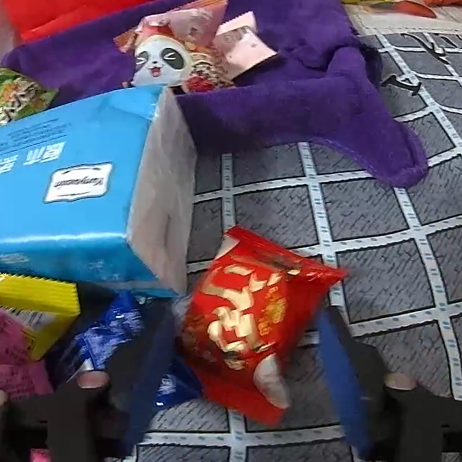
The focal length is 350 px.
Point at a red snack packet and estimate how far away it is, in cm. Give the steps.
Position in the image: (254, 305)
Opposite edges: (192, 299), (297, 344)
Apparent size = √((297 − 192)² + (344 − 299)²) = 114 px
Physical size ≈ 4.0 cm
Distance = focal length × physical size / apparent size = 350 × 4.0 / 114 = 12.3 cm
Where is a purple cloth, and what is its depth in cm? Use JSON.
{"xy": [313, 92], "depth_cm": 15.8}
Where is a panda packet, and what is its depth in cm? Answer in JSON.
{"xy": [183, 48], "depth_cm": 18.6}
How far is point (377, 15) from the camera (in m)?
0.28
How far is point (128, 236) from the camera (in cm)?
10.3
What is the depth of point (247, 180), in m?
0.18
